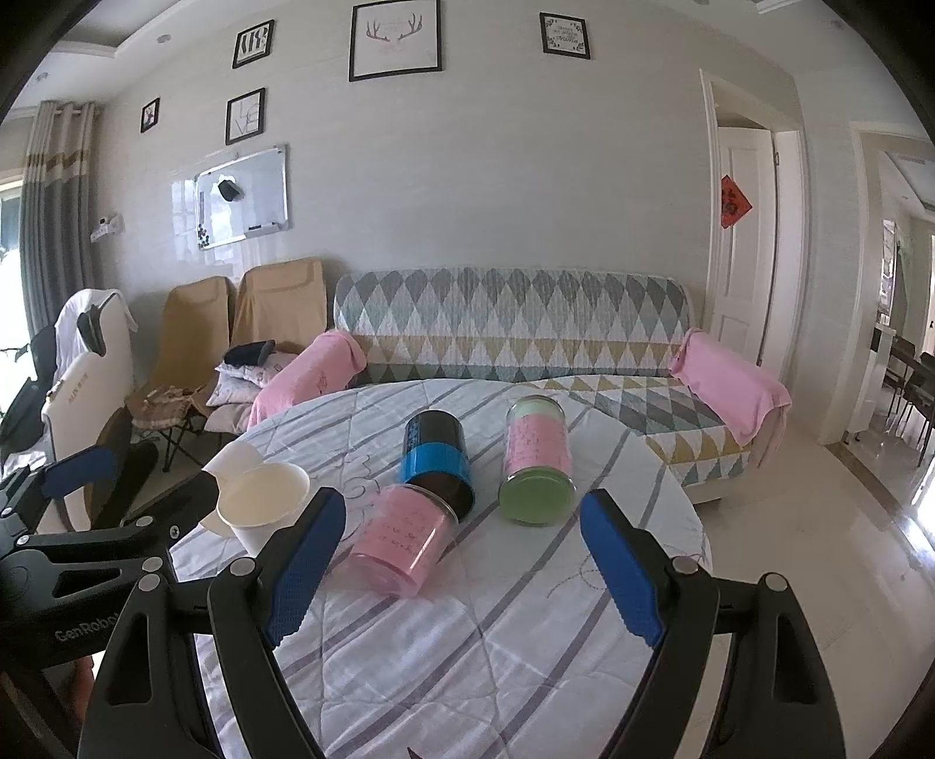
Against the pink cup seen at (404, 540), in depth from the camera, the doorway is farther.
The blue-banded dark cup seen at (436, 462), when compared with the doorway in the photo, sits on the left.
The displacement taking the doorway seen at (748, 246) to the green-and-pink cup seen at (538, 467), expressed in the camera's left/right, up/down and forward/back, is 76.3 inches left, 44.2 inches down and 57.4 inches back.
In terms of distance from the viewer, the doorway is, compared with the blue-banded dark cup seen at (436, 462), farther.
